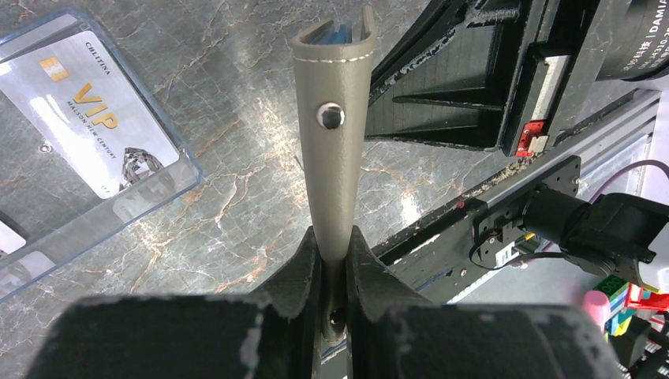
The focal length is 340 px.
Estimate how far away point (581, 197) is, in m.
0.528
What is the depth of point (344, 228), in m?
0.099
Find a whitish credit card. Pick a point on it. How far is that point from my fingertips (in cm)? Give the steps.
Where the fingertips would meet: pixel (335, 233), depth ≈ 14.9 cm
Whitish credit card: pixel (65, 84), depth ≈ 18.9 cm
Ahead = object depth − fingertip depth = 18.9 − 14.9 = 4.0 cm
Right of the fingertips ≈ -15.1 cm
Down from the fingertips ≈ -7.8 cm
Total distance = √(ahead² + right² + down²) = √(4.0² + (-15.1)² + (-7.8)²) = 17.5 cm
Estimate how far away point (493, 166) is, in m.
0.404
